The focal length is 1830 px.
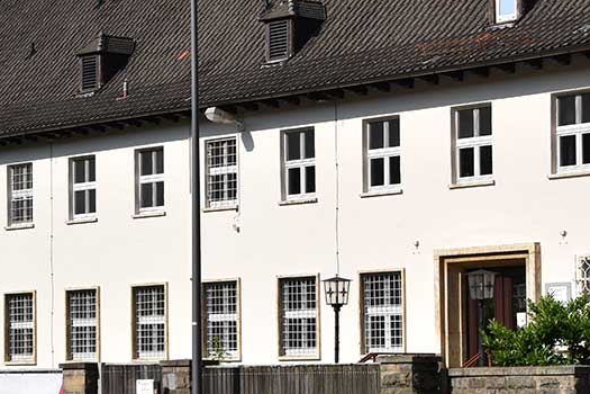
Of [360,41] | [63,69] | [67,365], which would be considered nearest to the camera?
[67,365]

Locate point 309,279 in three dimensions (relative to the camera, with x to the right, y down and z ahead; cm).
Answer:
(29, 166, 3692)

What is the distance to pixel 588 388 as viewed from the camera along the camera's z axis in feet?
79.3

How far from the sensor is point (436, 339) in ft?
113

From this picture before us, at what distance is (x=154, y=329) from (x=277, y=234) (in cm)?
414

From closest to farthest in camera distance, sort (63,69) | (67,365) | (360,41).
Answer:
(67,365), (360,41), (63,69)

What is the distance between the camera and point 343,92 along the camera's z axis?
36.1m

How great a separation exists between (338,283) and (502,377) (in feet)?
36.7

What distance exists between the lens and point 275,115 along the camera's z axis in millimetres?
37593

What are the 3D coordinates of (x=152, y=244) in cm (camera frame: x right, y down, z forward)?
(-310, 104, 3969)

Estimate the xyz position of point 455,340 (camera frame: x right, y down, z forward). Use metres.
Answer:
(2.99, 2.67, 34.31)

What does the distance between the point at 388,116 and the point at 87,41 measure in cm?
1111

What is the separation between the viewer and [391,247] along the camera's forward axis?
116 ft

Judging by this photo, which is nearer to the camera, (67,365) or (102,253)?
(67,365)

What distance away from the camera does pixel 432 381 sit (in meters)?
25.7

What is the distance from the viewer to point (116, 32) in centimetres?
4369

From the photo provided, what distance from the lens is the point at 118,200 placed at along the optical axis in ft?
133

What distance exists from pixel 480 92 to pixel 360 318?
502 centimetres

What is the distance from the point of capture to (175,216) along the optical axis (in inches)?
1544

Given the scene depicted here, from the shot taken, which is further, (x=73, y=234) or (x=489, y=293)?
(x=73, y=234)

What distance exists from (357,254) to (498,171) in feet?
11.9

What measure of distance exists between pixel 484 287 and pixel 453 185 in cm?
201

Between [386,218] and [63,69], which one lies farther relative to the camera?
[63,69]
